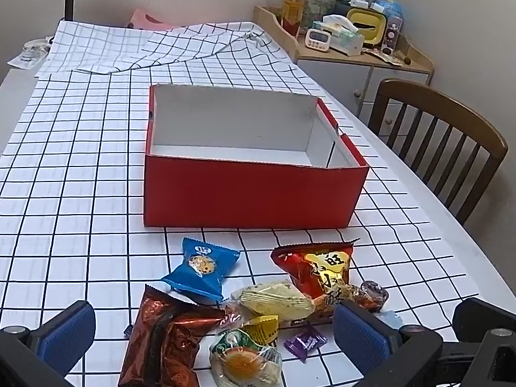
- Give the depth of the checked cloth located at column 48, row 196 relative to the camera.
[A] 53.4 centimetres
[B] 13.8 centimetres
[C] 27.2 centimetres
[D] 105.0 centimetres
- [A]
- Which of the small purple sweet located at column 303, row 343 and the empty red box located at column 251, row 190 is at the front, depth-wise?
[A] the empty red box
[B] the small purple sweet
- [B]
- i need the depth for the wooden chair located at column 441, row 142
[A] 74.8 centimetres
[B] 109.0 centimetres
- [B]
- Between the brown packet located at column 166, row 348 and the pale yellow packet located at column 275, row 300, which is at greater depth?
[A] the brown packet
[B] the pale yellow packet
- [B]
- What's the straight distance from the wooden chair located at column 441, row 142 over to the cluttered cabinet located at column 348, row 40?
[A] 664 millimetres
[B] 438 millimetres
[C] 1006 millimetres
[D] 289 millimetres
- [B]
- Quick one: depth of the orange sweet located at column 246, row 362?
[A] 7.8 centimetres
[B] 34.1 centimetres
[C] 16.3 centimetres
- [B]
